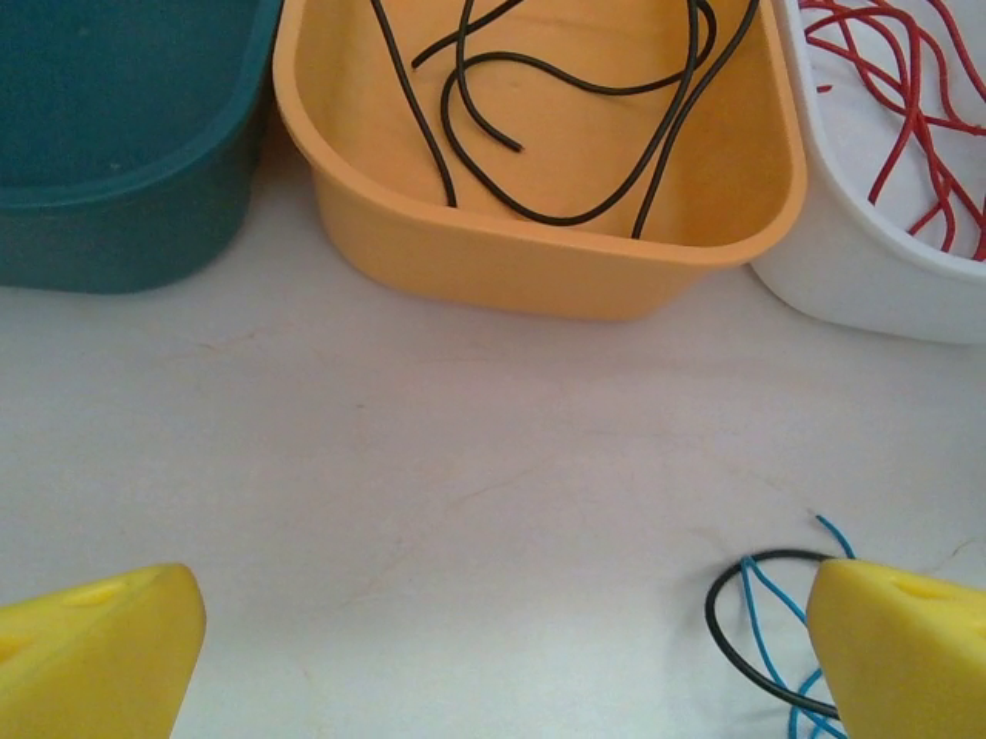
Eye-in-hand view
If the camera panned left, would the teal bin located at x=134, y=100's distance from the centre of the view grow?
1: yes
2: no
2
Which thirds line would the orange bin located at x=731, y=193 have to cross the centre of the frame to reach: right or left?
1: left
2: right
1
